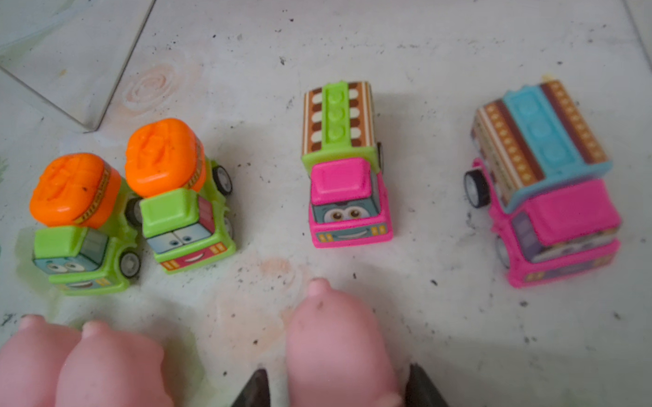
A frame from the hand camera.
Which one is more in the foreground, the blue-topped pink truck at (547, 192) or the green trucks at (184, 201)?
The blue-topped pink truck.

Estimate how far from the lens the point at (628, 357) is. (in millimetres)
86 mm.

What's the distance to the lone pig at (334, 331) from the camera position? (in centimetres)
8.6 cm.

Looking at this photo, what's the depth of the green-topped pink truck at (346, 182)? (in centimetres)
9.8 cm.

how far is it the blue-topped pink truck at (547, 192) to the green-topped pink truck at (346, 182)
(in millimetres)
55 mm.

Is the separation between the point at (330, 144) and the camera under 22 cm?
Yes.

